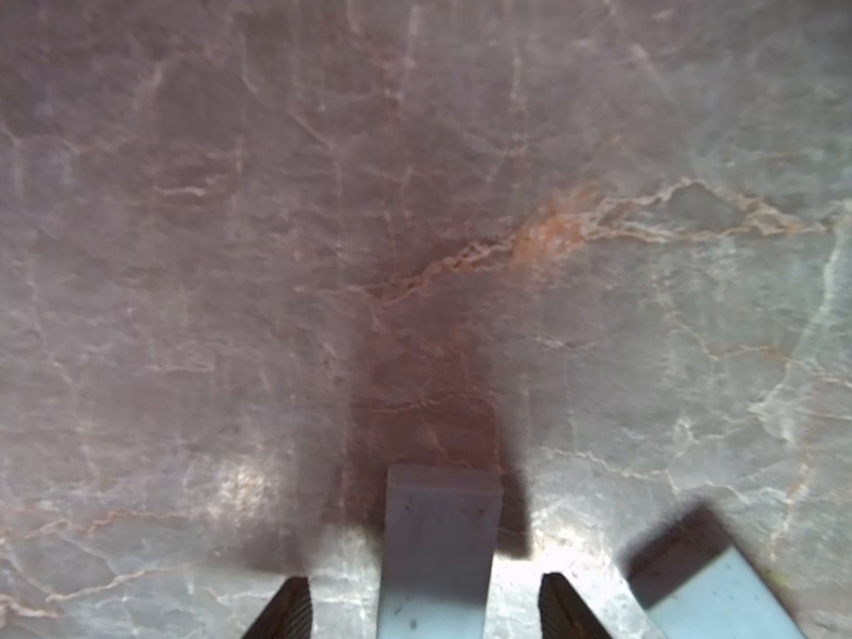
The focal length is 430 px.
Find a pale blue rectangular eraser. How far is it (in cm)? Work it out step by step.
Location: (436, 524)
Edge pixels: (381, 566), (490, 574)
Span in the image = √((490 - 381)² + (574 - 566)²) = 109 px
True span ≈ 2.4 cm
Distance from the camera = focal length × true span / span in the image = 430 × 2.4 / 109 = 9.5 cm
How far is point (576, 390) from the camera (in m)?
0.096
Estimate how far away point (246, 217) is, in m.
0.086
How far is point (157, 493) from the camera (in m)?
0.099
